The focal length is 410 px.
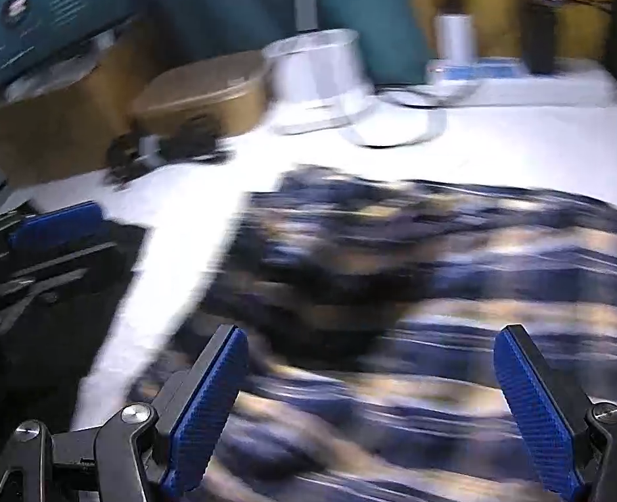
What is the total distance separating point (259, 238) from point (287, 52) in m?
0.21

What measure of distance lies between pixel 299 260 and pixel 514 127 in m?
0.22

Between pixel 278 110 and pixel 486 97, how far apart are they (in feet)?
0.69

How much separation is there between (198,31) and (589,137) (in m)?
0.44

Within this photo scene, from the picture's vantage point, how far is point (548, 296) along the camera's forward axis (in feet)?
0.54

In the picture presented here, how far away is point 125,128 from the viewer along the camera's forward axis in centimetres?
41.4

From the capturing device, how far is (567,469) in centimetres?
5.8

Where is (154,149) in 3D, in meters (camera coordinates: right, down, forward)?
(-0.166, -0.102, 0.398)

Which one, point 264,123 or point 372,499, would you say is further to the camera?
point 264,123

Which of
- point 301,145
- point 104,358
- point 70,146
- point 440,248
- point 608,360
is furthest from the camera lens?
point 70,146

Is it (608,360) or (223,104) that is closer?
(608,360)

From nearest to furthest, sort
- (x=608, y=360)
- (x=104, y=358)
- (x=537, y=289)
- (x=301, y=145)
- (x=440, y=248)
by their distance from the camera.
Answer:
(x=608, y=360) → (x=537, y=289) → (x=440, y=248) → (x=104, y=358) → (x=301, y=145)

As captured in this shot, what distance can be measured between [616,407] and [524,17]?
1.197 feet

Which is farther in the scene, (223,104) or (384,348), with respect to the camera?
(223,104)

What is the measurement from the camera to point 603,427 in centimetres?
5.9

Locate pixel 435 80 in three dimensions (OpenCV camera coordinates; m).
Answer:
(0.119, -0.165, 0.354)

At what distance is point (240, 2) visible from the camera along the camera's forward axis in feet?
1.26

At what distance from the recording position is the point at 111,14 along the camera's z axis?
358 millimetres

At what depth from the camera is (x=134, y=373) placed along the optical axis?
240 millimetres

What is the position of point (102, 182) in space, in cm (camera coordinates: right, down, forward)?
(-24.2, -7.4, 42.4)

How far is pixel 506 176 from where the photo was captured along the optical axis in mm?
270

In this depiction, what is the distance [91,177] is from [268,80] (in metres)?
0.25

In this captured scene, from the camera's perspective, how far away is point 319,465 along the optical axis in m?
0.15
